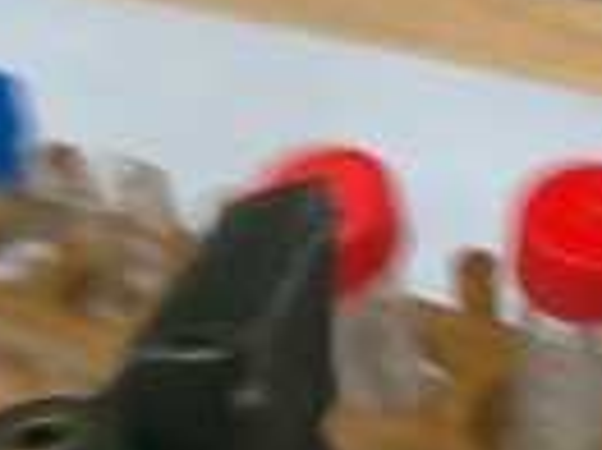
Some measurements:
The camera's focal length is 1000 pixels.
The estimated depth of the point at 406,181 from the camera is 34.4 cm.
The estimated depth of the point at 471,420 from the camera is 16.2 cm.
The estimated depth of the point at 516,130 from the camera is 35.3 cm.
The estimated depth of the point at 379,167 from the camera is 14.1 cm.
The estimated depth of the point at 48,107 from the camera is 42.7 cm.
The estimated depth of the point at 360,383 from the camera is 16.2 cm.
